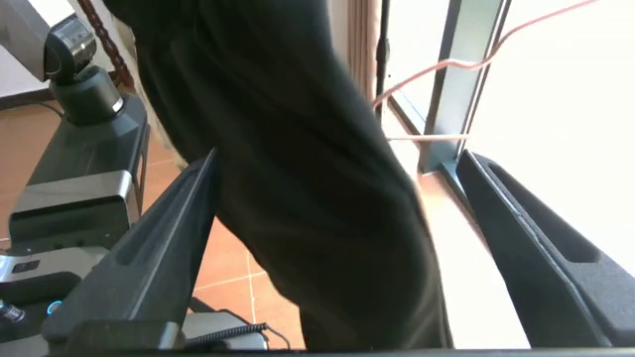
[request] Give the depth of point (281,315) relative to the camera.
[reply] 113.9 centimeters
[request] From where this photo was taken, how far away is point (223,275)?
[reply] 127.1 centimeters
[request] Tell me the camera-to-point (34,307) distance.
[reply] 35.4 centimeters
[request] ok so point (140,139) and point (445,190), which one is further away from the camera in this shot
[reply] Point (445,190)
